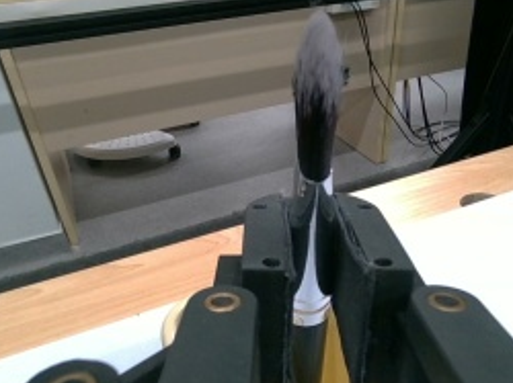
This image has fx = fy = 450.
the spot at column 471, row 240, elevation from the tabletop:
0.0 inches
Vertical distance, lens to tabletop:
9.0 inches
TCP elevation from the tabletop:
6.4 inches
